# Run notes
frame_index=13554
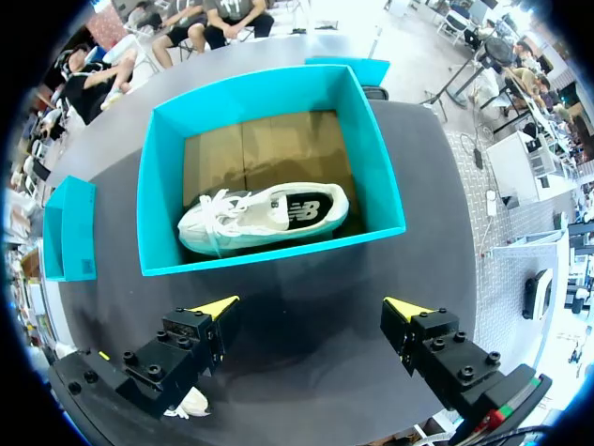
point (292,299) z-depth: 34.5 cm.
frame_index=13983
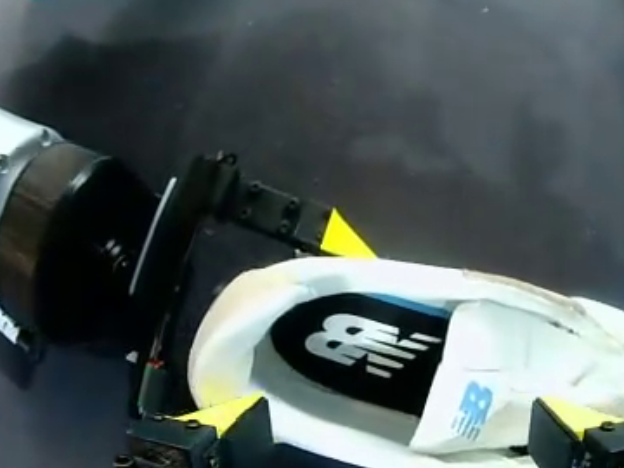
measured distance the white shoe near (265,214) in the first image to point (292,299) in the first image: 17.4 cm.
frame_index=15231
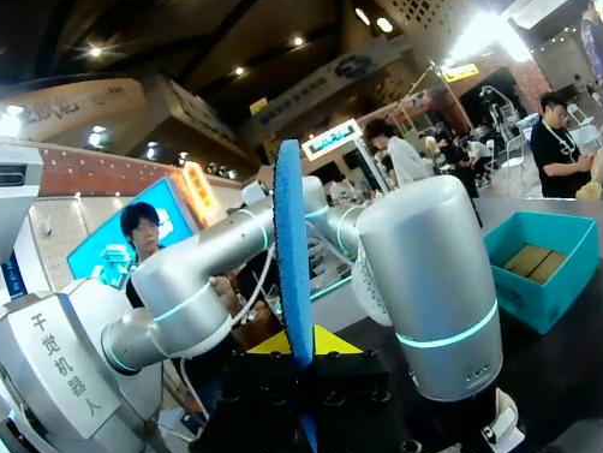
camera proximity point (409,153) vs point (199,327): Point (199,327).
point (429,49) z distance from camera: 441.8 cm.
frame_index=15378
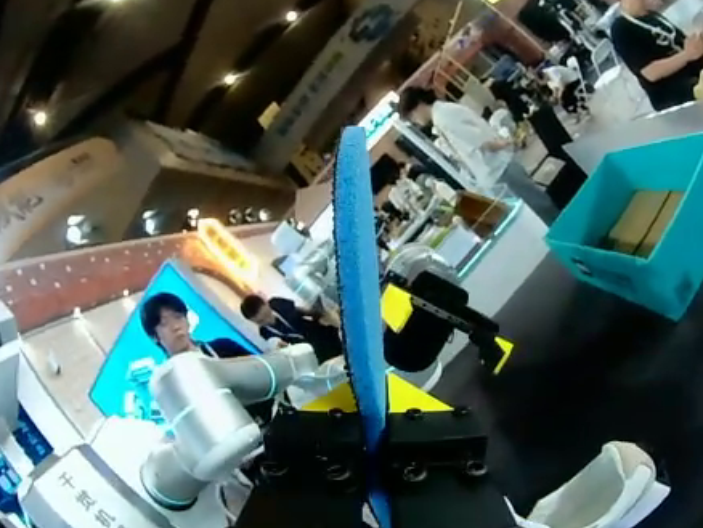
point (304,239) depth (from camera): 216.5 cm.
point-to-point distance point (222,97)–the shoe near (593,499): 637.4 cm.
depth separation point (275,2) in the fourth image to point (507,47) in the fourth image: 65.9 cm.
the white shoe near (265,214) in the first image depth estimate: 26.6 cm.
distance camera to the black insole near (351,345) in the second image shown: 16.5 cm.
